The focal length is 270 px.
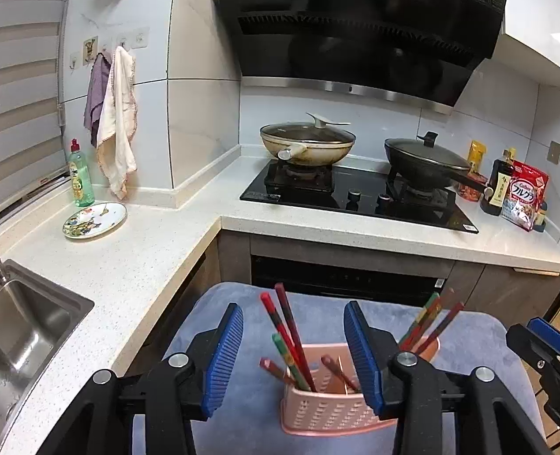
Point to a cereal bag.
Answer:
(525, 198)

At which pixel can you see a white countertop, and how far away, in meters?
(128, 268), 0.487 meters

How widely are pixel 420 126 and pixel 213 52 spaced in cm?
87.8

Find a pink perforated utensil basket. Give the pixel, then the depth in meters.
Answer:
(326, 409), 0.238 meters

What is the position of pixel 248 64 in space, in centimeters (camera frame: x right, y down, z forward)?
(-13.0, -64.2, 92.7)

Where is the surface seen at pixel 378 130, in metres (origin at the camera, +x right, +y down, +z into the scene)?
(0.416, -0.419, 1.059)

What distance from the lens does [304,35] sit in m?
0.778

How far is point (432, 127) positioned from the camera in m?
0.992

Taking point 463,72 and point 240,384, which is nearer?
point 240,384

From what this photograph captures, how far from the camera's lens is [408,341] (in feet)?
0.848

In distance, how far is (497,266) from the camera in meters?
0.626

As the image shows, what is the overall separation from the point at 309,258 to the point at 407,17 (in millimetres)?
788

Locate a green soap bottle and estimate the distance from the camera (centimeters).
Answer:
(80, 176), 67.9 centimeters

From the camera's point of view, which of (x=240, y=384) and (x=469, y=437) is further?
(x=240, y=384)

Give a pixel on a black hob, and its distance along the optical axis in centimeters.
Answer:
(357,202), 80.6 centimeters

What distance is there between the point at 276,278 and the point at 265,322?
324 millimetres

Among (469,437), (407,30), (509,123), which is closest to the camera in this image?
(469,437)

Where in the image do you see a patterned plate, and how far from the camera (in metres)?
[95, 220], 0.627 metres

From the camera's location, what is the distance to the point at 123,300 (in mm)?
410

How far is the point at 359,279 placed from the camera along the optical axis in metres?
0.736

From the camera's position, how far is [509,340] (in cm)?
11.9

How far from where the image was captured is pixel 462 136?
97.3cm

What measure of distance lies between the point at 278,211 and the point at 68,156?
2.449 ft
